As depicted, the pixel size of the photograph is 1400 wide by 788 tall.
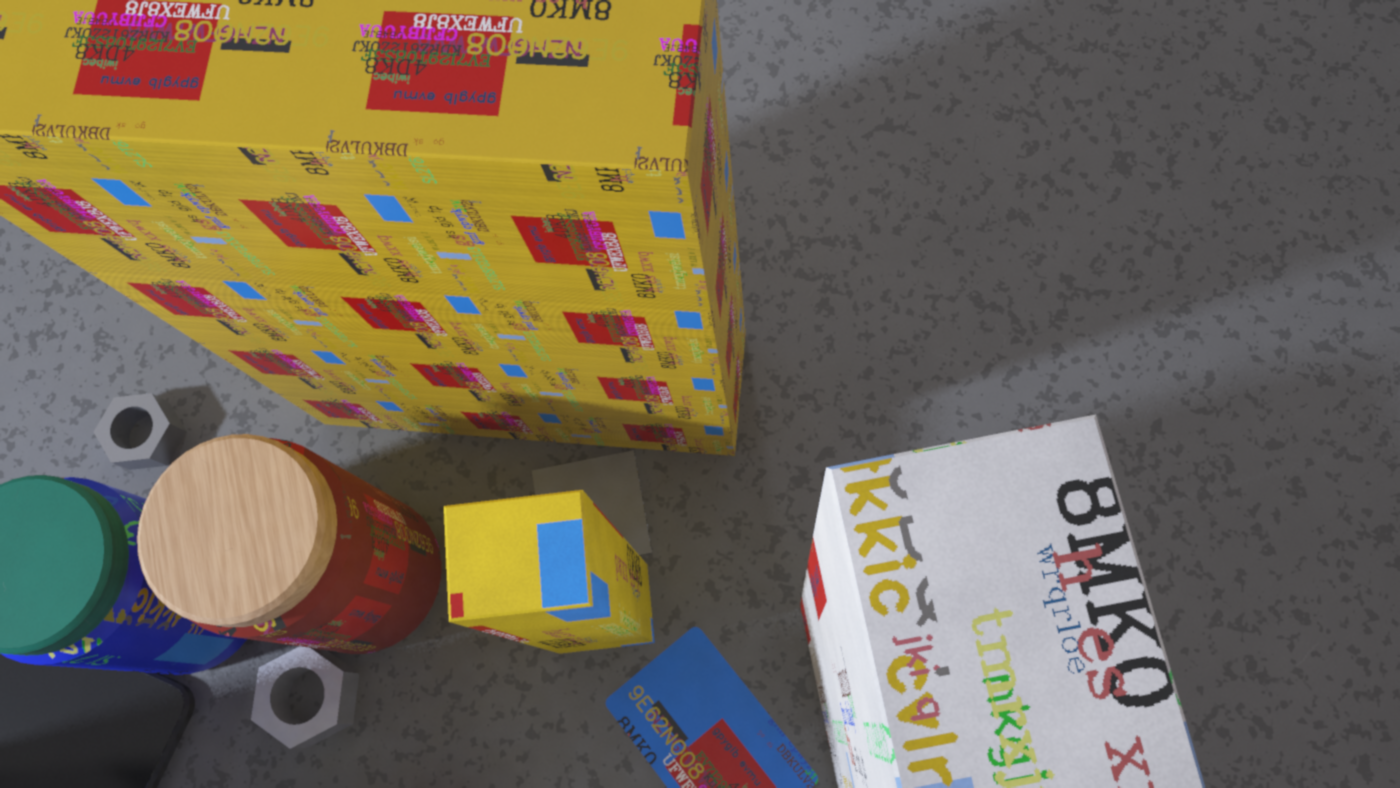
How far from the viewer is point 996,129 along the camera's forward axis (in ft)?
1.894

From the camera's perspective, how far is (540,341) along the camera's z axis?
39.3 centimetres

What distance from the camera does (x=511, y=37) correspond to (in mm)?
270

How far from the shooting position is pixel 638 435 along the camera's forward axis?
518 millimetres

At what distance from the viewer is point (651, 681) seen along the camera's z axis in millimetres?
515

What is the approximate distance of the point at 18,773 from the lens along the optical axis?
1.690 ft

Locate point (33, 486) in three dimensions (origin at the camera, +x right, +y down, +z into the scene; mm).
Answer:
(-245, 34, 423)

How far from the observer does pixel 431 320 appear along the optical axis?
1.254 ft

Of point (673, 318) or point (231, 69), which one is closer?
point (231, 69)

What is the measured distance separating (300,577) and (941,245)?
1.095ft

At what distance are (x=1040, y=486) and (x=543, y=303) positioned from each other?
0.177 m

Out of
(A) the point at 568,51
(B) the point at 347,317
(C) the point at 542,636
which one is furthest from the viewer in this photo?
(C) the point at 542,636

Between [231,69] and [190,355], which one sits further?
[190,355]

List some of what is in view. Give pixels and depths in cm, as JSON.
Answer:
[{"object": "box", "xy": [546, 574], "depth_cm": 34.7}]

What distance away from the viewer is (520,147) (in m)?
0.262

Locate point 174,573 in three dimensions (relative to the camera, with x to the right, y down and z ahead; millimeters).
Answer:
(-181, 62, 398)

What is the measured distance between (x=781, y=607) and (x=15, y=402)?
1.285 feet

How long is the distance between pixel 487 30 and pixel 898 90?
357 mm
